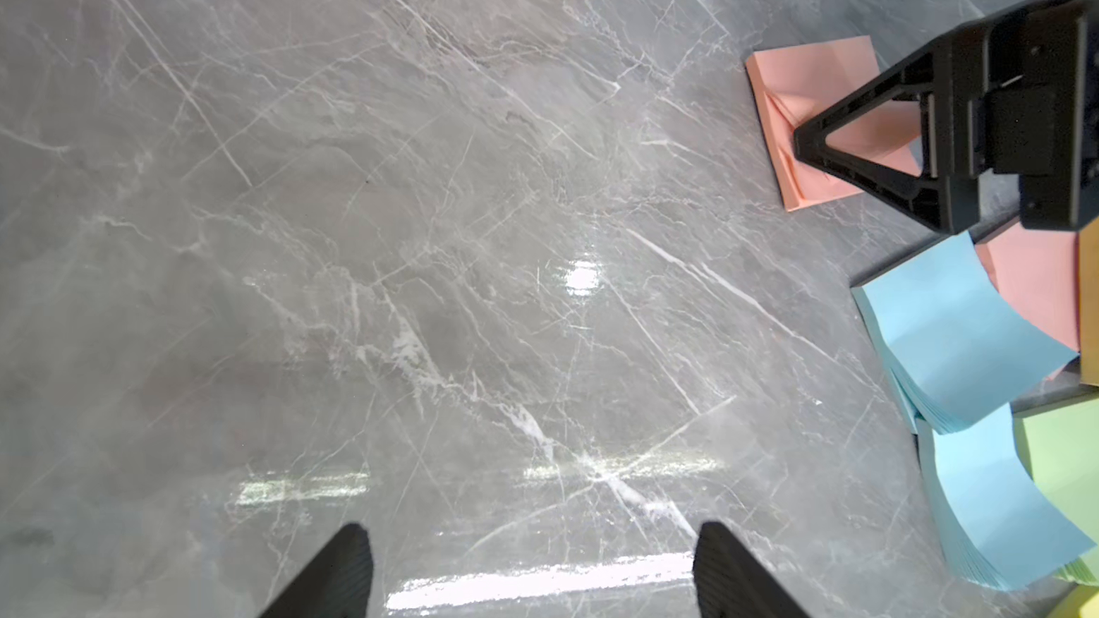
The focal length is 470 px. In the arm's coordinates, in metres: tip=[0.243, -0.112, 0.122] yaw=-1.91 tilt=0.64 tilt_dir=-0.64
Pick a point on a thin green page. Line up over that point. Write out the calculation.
Thin green page: at (1075, 439)
Where the gripper would land: (480, 443)
Gap right in the image ≈ 0.319 m
Gap up in the image ≈ -0.008 m
Image right, in the arm's axes = (cos(yaw), sin(yaw)) = (cos(-1.91), sin(-1.91)) = (-0.333, -0.943)
Image up, in the arm's axes = (-sin(yaw), cos(yaw)) = (0.943, -0.333)
Move = gap right × image right + gap up × image up = 0.319 × (-0.333, -0.943) + (-0.008) × (0.943, -0.333) = (-0.114, -0.298) m
Goal = tip + move = (0.243, -0.112) + (-0.114, -0.298) = (0.129, -0.410) m
Distance to move = √((-0.114)² + (-0.298)²) = 0.319 m
Already lined up (within 0.02 m)? 0.319 ≥ 0.02, so no
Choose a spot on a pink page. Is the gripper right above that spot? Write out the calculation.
Pink page: at (802, 77)
Where the gripper would land: (480, 443)
Gap right in the image ≈ 0.160 m
Gap up in the image ≈ 0.166 m
Image right, in the arm's axes = (cos(yaw), sin(yaw)) = (cos(-1.91), sin(-1.91)) = (-0.333, -0.943)
Image up, in the arm's axes = (-sin(yaw), cos(yaw)) = (0.943, -0.333)
Move = gap right × image right + gap up × image up = 0.160 × (-0.333, -0.943) + 0.166 × (0.943, -0.333) = (0.103, -0.206) m
Goal = tip + move = (0.243, -0.112) + (0.103, -0.206) = (0.346, -0.318) m
Distance to move = √(0.103² + (-0.206)²) = 0.230 m
Lined up (within 0.02 m)? 0.230 ≥ 0.02, so no
